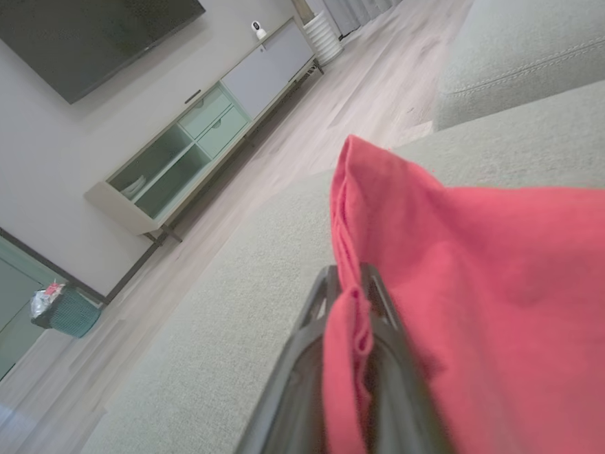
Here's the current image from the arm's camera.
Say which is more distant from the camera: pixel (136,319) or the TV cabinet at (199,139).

The TV cabinet at (199,139).

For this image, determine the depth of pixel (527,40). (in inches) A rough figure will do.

Approximately 15 in.

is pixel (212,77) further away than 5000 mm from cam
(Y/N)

N.

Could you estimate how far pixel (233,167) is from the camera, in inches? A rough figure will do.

Approximately 103 in.

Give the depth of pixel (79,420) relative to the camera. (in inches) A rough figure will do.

Approximately 51 in.

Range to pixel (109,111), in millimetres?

Approximately 2220 mm.

